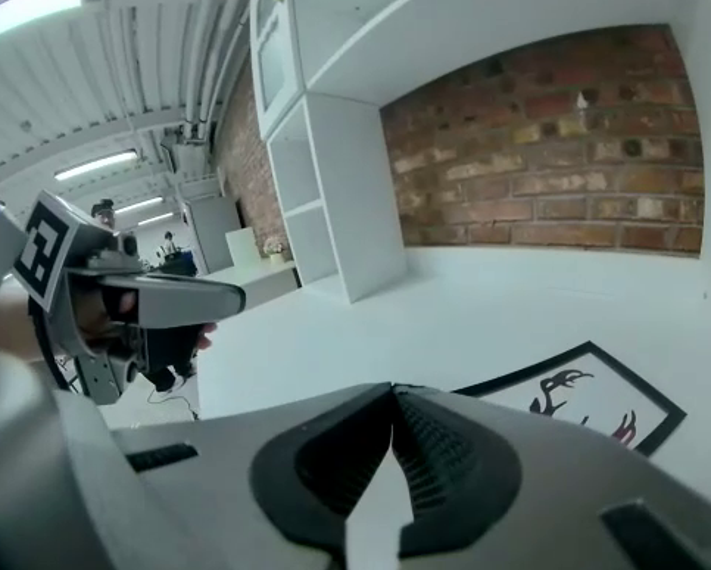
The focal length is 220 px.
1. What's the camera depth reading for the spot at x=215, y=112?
200 centimeters
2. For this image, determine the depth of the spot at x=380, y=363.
32 centimeters
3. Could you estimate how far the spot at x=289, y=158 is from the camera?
65 centimeters
